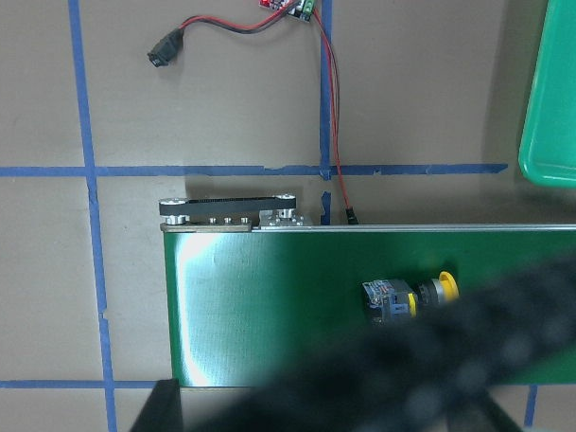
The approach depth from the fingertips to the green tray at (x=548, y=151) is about 29.5cm.
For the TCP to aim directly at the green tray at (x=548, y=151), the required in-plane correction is 25.9cm to the right and 10.3cm up.
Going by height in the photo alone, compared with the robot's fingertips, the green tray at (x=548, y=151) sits higher.
